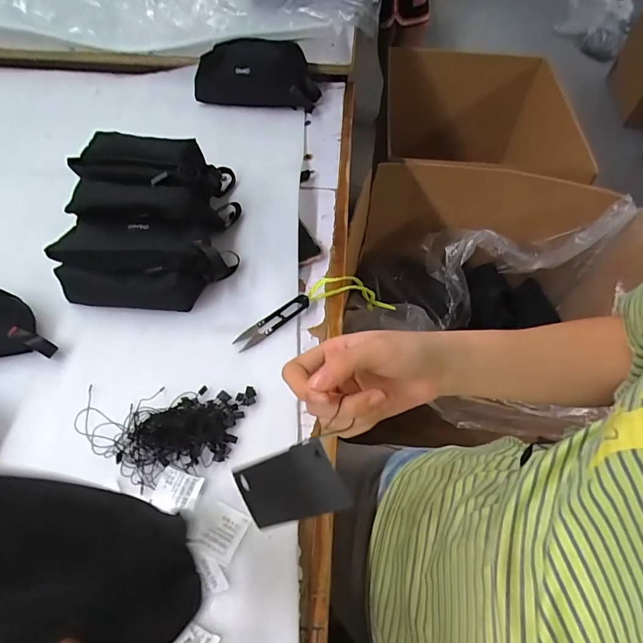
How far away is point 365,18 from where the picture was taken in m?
0.914

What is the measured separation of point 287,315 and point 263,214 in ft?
0.521

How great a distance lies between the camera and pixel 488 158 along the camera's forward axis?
1.546 metres

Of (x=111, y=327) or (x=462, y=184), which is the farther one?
(x=462, y=184)

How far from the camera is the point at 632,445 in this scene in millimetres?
216

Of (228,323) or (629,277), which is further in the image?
(629,277)

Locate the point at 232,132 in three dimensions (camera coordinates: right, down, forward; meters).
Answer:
(-0.166, -0.352, 0.752)

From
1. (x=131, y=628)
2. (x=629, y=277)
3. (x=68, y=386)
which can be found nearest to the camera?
(x=131, y=628)

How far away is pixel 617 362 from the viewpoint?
1.144 ft

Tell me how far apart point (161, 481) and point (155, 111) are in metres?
0.690

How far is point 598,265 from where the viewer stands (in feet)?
3.212

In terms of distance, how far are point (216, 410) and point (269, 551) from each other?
14.2 centimetres

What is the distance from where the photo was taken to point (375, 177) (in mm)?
951

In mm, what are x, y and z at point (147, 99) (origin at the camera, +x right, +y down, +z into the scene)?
(-330, -420, 767)

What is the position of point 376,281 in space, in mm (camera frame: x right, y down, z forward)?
(141, -103, 1049)

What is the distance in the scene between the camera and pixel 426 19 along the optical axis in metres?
1.595

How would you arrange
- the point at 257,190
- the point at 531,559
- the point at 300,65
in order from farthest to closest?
the point at 300,65, the point at 257,190, the point at 531,559

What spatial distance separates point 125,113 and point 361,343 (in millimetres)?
760

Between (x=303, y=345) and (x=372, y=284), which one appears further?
(x=372, y=284)

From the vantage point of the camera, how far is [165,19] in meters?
0.759

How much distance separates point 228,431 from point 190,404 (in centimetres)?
5.2

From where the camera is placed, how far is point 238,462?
15.47 inches

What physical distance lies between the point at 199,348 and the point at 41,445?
7.04 inches
